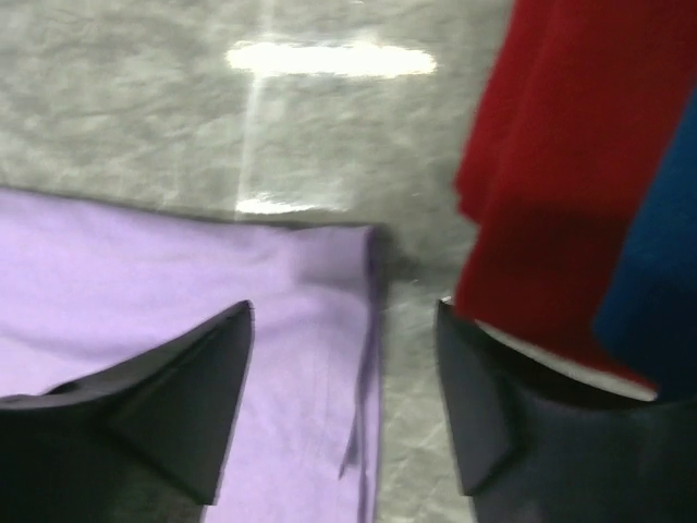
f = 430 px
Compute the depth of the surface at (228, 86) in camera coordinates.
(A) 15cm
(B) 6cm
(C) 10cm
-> A
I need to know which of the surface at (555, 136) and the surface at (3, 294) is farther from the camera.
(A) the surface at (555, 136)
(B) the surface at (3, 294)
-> B
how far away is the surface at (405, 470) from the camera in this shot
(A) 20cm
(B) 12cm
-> A
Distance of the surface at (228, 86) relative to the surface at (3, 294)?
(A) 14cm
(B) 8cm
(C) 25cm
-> C
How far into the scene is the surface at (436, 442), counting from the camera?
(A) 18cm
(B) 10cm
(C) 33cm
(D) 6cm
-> A
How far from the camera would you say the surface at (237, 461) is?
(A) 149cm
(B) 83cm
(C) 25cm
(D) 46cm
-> C
